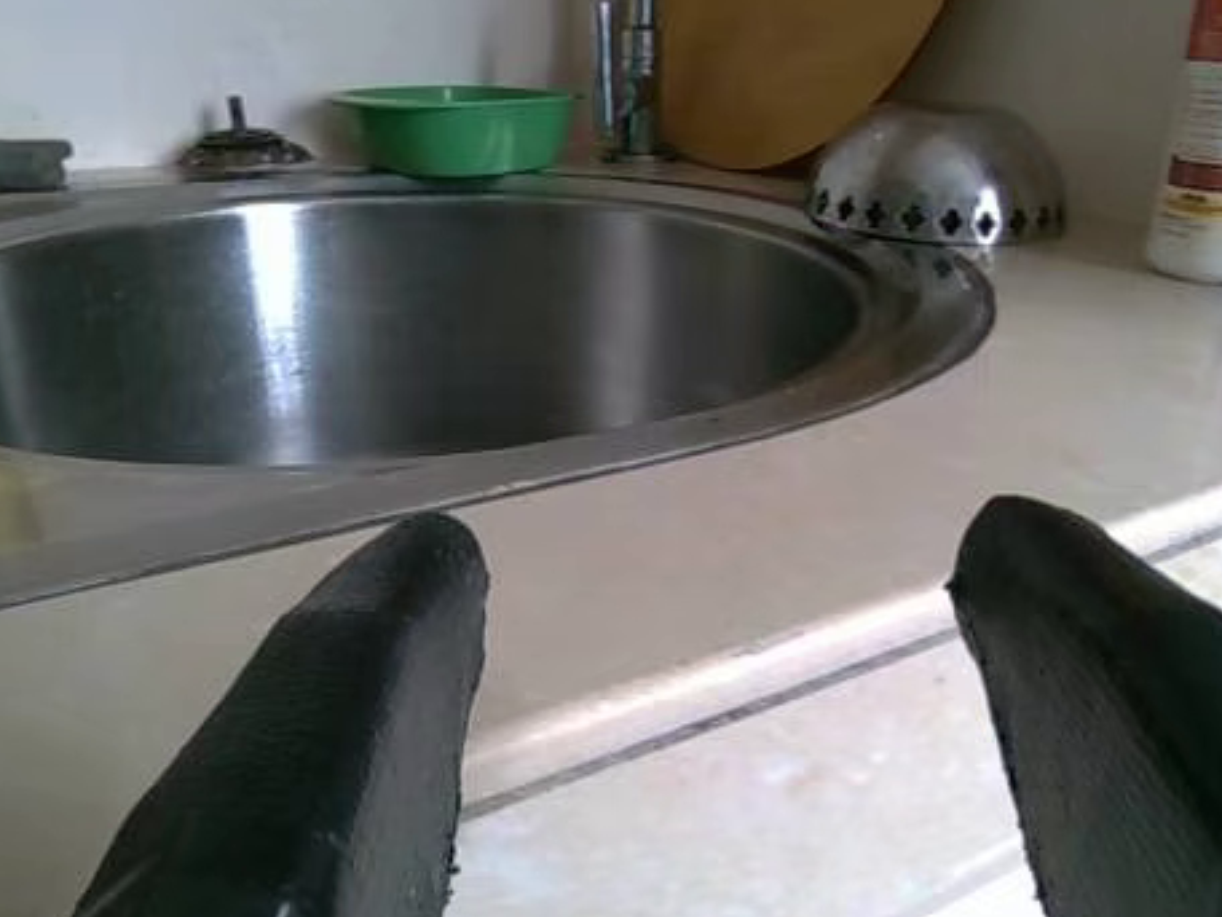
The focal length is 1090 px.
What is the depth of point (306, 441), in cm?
58.1
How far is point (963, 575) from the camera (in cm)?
10.8
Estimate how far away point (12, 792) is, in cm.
12.7
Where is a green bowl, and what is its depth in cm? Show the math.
Position in the image: (456, 130)
Edges: (360, 131), (566, 131)
Size in pixels = 566 - 360 = 206 px
Actual size ≈ 11.7 cm
Depth = focal length · actual size / size in pixels = 1090 · 11.7 / 206 = 61.9 cm
